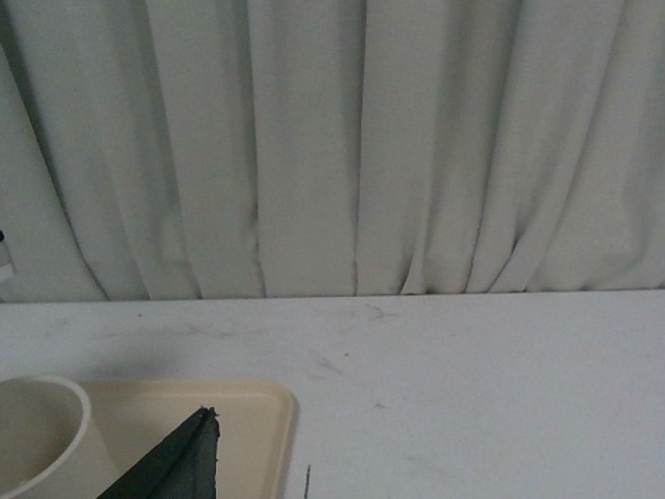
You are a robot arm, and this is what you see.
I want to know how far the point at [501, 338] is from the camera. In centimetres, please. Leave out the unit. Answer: 55.1
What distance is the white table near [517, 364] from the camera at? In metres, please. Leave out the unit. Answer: 0.512
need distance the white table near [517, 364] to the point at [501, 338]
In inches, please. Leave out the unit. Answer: 1.7
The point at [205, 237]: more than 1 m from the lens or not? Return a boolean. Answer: false
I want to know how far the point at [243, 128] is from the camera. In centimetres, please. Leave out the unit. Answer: 51.5
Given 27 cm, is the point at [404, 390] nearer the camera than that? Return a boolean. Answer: false
